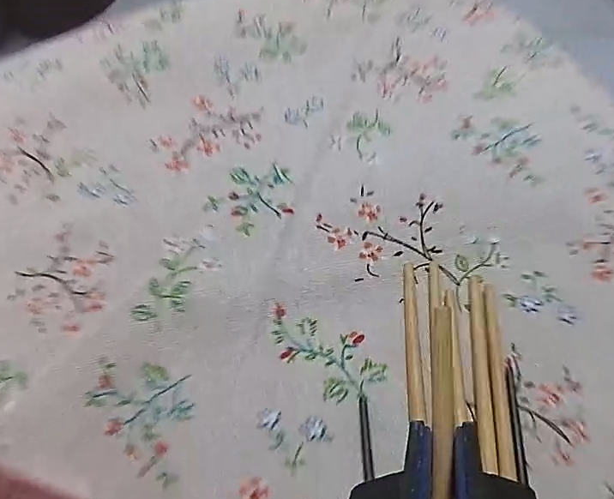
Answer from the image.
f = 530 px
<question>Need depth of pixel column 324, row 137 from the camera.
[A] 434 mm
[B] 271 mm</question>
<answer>[B] 271 mm</answer>
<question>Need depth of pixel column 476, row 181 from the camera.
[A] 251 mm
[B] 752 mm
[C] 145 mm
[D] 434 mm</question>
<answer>[A] 251 mm</answer>
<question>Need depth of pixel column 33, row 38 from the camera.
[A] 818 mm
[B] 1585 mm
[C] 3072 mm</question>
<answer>[A] 818 mm</answer>
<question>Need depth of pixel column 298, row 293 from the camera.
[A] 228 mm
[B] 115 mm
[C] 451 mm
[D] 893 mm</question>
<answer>[A] 228 mm</answer>
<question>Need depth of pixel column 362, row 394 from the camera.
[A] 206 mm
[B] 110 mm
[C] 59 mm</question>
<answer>[A] 206 mm</answer>
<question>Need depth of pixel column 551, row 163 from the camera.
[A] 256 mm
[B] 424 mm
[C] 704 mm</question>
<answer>[A] 256 mm</answer>
